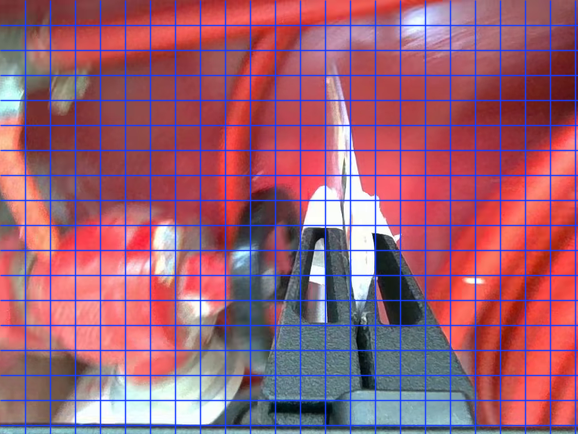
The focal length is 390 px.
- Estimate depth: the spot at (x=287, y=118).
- 284mm
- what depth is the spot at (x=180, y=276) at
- 248mm
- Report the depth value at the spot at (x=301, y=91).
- 272mm
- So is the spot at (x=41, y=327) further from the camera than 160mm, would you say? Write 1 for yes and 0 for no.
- 1
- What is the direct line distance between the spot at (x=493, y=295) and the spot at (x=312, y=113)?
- 167mm
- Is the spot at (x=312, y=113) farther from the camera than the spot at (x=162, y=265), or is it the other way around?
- The spot at (x=312, y=113)
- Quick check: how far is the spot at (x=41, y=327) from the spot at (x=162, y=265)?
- 94mm
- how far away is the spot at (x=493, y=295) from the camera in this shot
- 210mm
